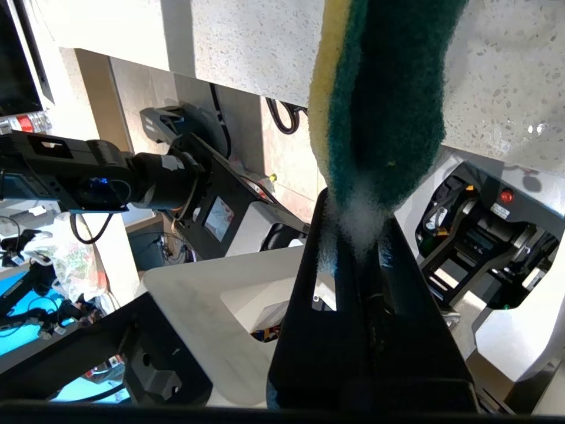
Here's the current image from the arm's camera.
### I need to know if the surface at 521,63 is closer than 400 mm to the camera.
Yes.

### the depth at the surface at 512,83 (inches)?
8.9 in.

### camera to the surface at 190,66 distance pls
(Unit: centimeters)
52.3 cm.

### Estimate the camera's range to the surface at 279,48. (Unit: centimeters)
37.6 cm.

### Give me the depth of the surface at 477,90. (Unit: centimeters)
24.3 cm.

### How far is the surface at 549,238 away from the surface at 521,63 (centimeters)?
84.7 cm.

